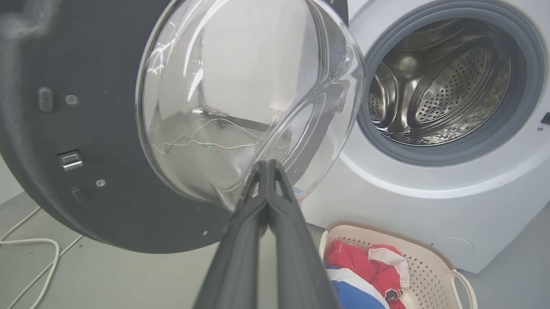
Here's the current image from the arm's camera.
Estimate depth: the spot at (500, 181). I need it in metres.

0.478 m

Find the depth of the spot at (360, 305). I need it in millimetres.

431 mm

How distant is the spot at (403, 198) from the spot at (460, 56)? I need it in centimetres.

52.2 cm

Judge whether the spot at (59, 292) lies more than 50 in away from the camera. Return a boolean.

false

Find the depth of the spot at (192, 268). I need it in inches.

23.7 in

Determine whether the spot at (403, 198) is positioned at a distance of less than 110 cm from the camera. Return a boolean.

true

